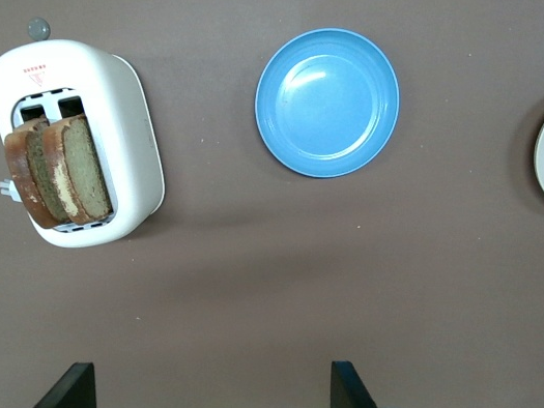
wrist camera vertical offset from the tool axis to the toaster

Up by 183 mm

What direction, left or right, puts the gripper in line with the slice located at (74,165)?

Left

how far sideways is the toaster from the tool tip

Left by 179 mm

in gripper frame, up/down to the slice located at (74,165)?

Up by 94 mm

